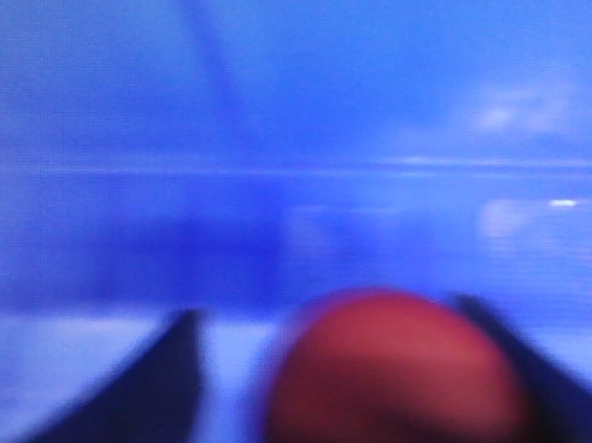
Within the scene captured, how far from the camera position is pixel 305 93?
113 mm

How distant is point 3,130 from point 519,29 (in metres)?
0.11

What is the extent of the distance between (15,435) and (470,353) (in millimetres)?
120

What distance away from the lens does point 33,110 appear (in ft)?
0.41

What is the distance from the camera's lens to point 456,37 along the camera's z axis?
0.309 ft

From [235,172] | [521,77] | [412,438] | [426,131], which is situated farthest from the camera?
[235,172]

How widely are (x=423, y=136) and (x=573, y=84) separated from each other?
0.105 feet

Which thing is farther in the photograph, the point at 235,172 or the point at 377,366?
the point at 235,172

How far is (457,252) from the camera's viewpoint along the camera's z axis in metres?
0.16

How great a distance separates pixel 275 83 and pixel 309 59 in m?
0.01

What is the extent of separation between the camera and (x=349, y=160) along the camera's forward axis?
5.56 inches

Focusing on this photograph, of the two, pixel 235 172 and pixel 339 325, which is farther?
pixel 235 172

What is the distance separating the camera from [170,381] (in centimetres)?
10.2

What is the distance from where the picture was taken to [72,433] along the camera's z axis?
0.252 ft

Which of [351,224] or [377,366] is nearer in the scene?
[377,366]

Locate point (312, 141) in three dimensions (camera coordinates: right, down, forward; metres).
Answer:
(0.004, -0.018, 0.132)

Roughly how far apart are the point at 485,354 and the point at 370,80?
5.1cm

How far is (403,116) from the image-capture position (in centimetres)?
11.9

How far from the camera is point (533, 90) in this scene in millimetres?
108

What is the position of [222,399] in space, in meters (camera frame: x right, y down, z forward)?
(-0.018, 0.045, 0.154)

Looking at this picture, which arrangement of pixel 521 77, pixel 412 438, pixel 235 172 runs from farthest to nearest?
pixel 235 172, pixel 521 77, pixel 412 438

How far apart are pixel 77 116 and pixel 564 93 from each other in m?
0.10

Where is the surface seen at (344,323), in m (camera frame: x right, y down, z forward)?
(0.007, 0.015, 0.090)
